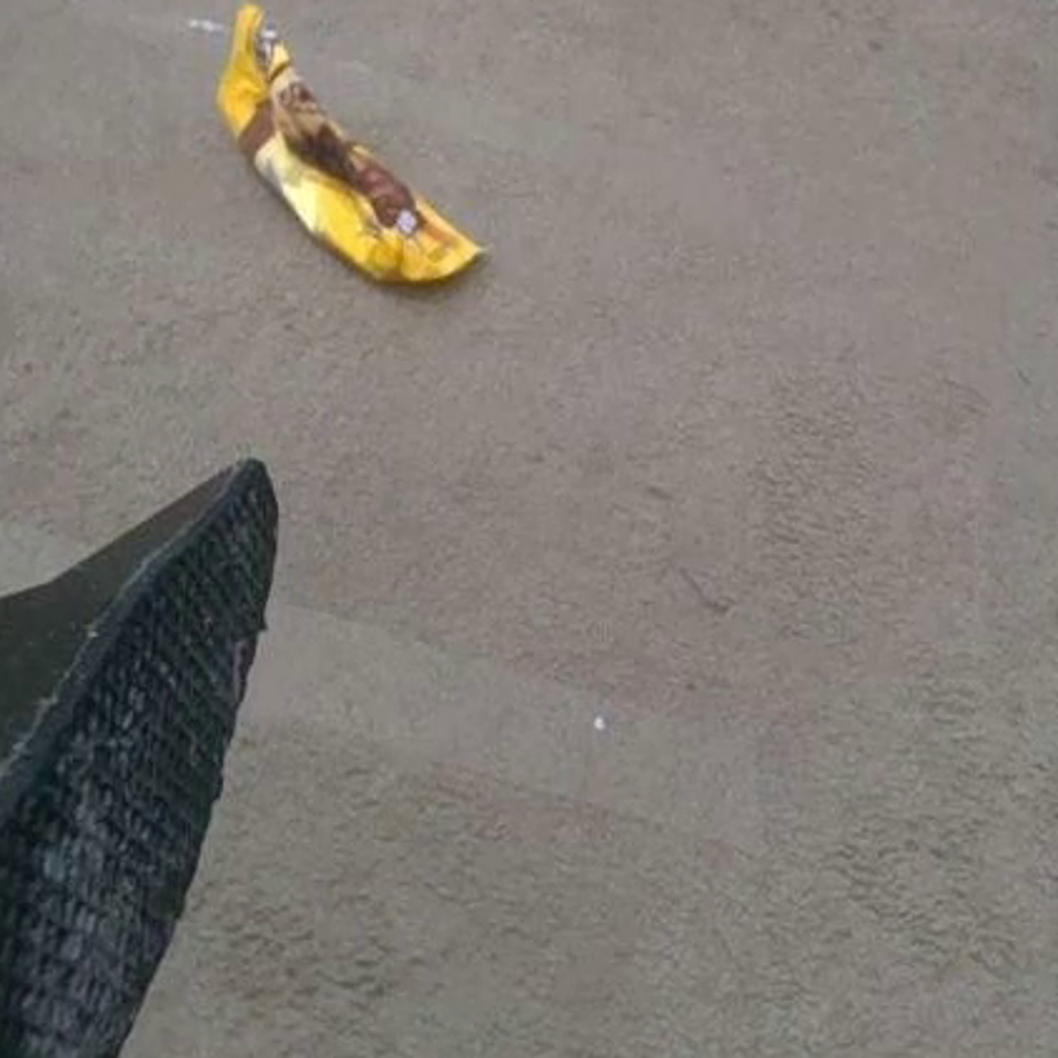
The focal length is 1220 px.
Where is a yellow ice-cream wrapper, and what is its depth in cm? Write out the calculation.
Position in the image: (327, 176)
Opposite edges: (229, 58), (433, 282)
Size in pixels = √((433 − 229)² + (282 − 58)²) = 303 px
True size ≈ 19.4 cm
Distance = focal length × true size ÷ size in pixels = 1220 × 19.4 ÷ 303 = 78.1 cm
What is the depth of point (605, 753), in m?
0.52
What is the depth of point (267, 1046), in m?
0.42
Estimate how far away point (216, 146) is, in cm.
78.4
